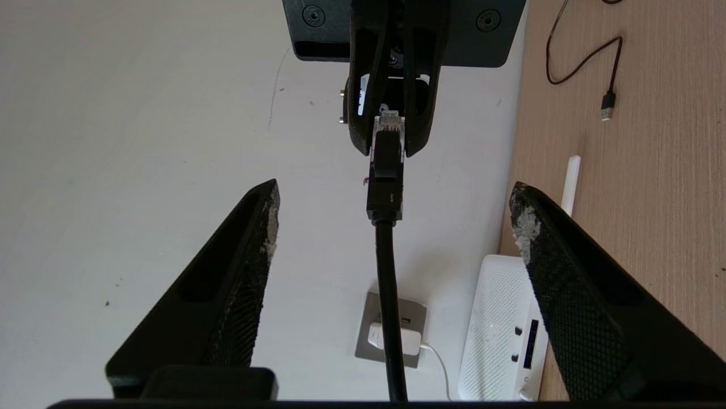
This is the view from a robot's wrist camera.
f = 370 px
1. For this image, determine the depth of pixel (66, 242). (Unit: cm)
46.2 centimetres
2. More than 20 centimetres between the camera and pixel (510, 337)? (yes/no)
yes
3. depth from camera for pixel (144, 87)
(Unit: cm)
51.7 centimetres
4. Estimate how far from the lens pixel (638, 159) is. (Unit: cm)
37.0 centimetres
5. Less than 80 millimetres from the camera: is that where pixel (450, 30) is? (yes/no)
no
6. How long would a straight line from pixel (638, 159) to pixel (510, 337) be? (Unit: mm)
239 millimetres
